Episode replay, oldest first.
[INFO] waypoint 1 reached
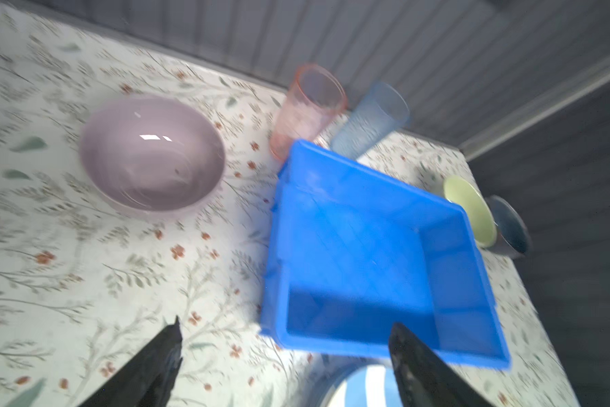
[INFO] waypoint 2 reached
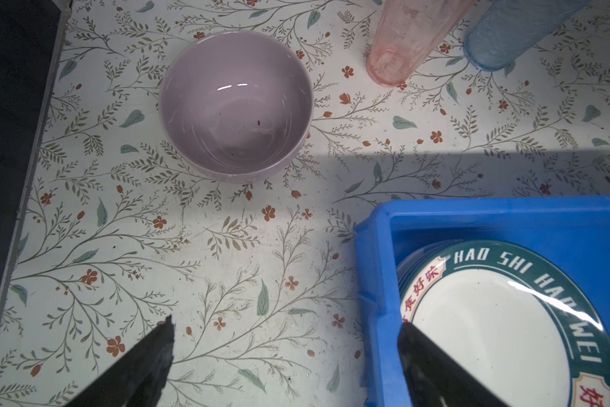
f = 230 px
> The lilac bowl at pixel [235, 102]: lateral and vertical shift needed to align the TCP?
left 5.8 cm, up 6.4 cm
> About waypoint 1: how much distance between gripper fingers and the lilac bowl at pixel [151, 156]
about 32.4 cm
